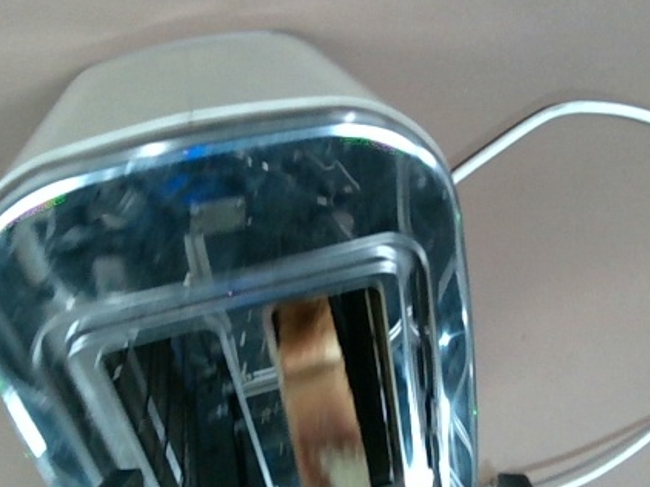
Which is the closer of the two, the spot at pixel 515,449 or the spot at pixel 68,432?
The spot at pixel 68,432
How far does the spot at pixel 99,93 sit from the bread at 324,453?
15.6 cm
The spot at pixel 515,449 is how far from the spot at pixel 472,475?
30.0 cm
